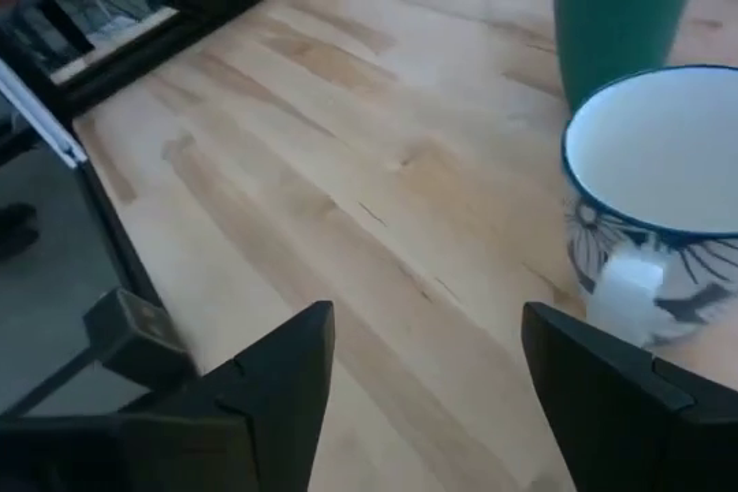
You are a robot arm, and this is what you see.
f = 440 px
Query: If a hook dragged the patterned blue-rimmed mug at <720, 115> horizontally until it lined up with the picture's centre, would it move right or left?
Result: left
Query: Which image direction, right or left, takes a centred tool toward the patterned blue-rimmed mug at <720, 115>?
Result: right
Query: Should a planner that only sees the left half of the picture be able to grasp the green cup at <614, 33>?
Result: no
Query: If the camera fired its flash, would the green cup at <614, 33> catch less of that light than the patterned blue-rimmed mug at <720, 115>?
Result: yes
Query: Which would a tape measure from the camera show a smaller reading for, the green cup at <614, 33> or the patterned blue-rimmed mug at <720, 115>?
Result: the patterned blue-rimmed mug
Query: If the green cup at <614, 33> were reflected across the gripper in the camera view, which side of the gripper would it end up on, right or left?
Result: left
